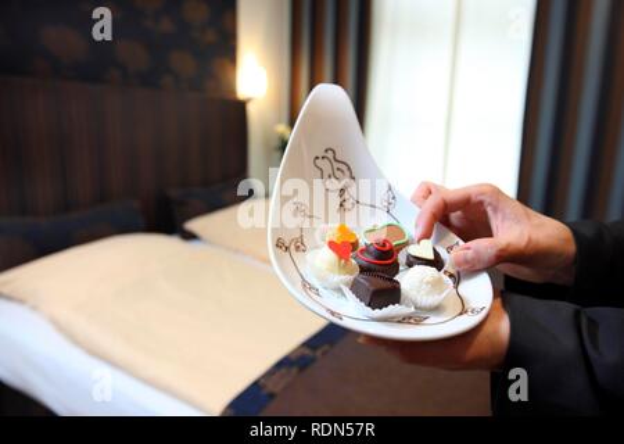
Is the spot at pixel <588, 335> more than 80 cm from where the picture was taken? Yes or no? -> no
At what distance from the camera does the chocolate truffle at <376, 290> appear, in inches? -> roughly 15 in
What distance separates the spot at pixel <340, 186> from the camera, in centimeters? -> roughly 49 cm
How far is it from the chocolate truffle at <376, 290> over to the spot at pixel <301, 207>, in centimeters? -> roughly 11 cm
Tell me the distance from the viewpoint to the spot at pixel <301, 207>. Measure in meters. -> roughly 0.46 m
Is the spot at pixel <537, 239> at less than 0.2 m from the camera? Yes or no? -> no
